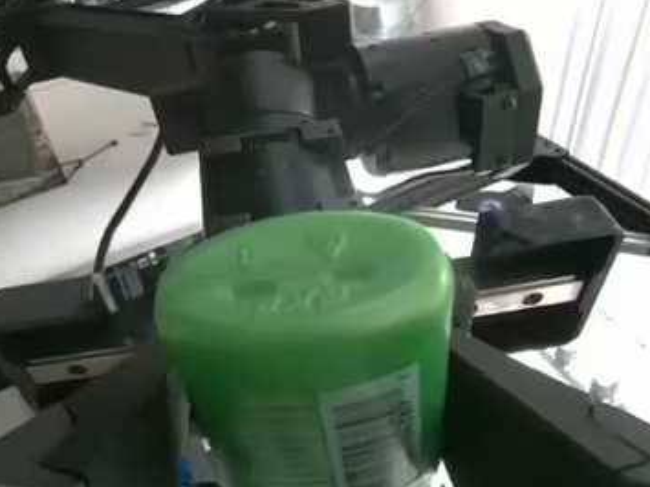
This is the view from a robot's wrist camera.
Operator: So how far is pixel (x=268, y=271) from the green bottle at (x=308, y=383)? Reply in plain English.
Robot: Best guess: 16 mm.
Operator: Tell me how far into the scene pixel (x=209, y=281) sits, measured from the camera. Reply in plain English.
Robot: That's 78 mm.
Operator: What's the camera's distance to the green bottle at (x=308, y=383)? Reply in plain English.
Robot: The camera is 73 mm from the green bottle at (x=308, y=383).
